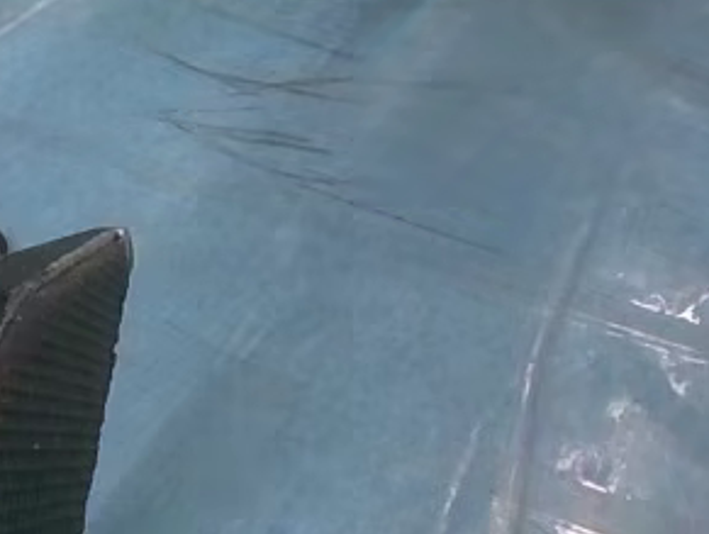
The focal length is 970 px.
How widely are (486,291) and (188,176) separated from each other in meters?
0.061

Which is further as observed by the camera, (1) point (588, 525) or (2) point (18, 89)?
(2) point (18, 89)

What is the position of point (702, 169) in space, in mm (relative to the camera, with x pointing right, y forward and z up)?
(69, 190, 19)

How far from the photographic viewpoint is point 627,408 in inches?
5.83

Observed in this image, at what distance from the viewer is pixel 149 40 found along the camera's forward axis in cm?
21.9

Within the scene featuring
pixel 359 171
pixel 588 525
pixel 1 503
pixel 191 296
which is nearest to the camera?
pixel 1 503

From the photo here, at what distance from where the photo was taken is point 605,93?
208 millimetres

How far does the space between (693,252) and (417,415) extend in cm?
6.3

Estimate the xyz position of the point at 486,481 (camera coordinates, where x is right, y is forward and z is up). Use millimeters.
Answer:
(18, 138, -30)

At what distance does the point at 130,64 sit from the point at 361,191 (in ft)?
0.219

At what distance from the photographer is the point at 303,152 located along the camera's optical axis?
0.626 feet

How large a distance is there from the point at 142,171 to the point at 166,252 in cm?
2.4

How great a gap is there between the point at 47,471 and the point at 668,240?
0.419 feet

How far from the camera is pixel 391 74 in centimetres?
21.1

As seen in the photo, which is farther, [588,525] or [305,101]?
[305,101]

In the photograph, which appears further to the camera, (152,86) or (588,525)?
(152,86)

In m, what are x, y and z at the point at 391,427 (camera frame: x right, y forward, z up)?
(0.005, 0.144, -0.024)

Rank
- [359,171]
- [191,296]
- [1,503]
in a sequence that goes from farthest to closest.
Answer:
1. [359,171]
2. [191,296]
3. [1,503]

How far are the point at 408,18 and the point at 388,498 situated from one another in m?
0.131

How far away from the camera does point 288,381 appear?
15.0cm

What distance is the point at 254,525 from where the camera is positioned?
0.132 m

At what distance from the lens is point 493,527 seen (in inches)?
5.24

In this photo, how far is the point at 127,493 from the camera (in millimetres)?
135
